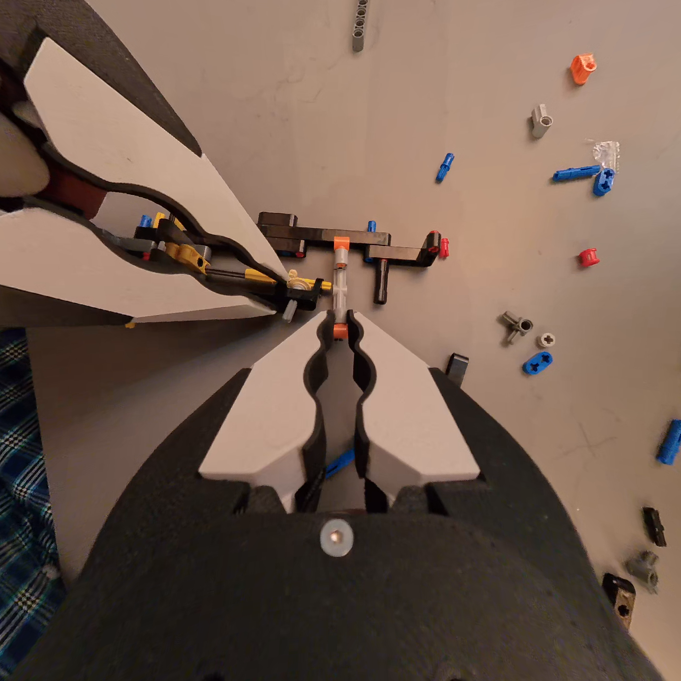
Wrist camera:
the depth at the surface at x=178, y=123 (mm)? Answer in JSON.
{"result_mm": 95}
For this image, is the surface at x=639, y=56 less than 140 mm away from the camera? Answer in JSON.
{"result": false}
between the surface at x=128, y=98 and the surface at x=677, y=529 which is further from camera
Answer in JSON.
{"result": "surface at x=677, y=529"}
